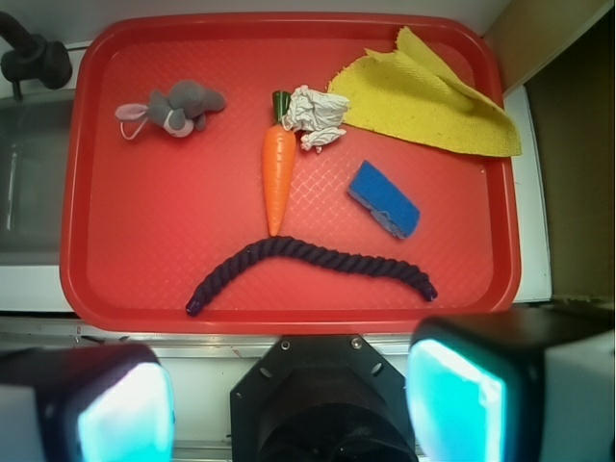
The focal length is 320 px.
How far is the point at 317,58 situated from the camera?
30.4 cm

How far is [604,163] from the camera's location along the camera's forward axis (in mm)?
240

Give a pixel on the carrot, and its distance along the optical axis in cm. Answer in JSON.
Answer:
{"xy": [277, 178], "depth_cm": 26.9}

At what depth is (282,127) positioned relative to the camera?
0.27 metres

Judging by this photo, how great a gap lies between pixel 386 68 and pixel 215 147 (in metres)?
0.17

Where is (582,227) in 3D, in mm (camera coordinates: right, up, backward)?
(265, 7, -267)

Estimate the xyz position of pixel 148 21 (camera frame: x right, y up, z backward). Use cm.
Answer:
(-14.0, 20.9, -29.2)

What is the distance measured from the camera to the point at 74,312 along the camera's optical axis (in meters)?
0.29

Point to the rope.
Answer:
(311, 254)

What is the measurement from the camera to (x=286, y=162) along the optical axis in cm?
26.9

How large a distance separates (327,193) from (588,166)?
0.769 feet

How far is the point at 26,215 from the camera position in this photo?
0.30 meters

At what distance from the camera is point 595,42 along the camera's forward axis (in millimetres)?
222

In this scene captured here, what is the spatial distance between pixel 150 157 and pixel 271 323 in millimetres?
189

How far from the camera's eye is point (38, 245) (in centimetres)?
29.8

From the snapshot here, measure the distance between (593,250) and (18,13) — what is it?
1.911ft
